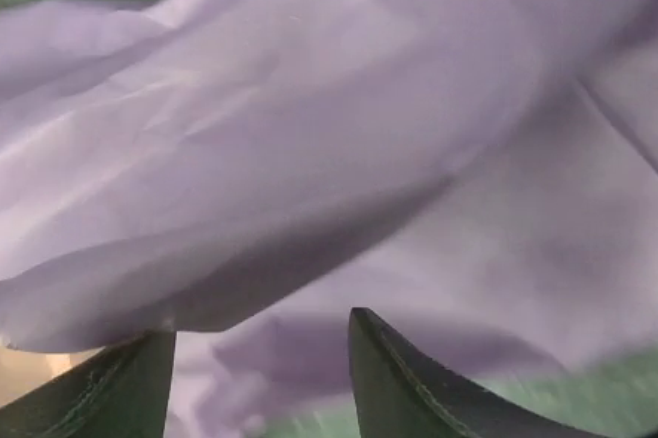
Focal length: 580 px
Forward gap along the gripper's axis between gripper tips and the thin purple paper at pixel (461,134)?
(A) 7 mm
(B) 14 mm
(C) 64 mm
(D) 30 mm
(C) 64 mm
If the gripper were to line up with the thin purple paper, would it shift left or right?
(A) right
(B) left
(A) right
